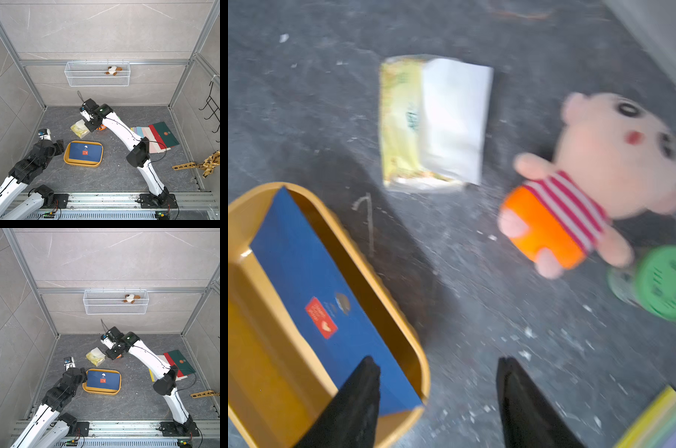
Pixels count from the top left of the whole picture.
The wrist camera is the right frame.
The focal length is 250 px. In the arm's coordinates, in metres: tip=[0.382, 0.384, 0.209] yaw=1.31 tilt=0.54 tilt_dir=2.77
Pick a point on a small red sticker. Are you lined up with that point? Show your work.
Small red sticker: at (322, 318)
Where the gripper would land: (435, 283)
Offset right in the image ≈ -0.112 m
Offset up in the image ≈ -0.026 m
Image right, in the arm's axes = (cos(yaw), sin(yaw)) = (cos(1.31), sin(1.31)) = (0.258, 0.966)
Image up, in the arm's axes = (-sin(yaw), cos(yaw)) = (-0.966, 0.258)
Move = offset right × image right + offset up × image up = -0.112 × (0.258, 0.966) + (-0.026) × (-0.966, 0.258) = (-0.004, -0.115) m
Target = tip + move = (0.382, 0.384) + (-0.004, -0.115) = (0.378, 0.269) m
Length of the move = √((-0.004)² + (-0.115)²) = 0.115 m
Lined up (within 0.02 m)? 0.115 ≥ 0.02, so no
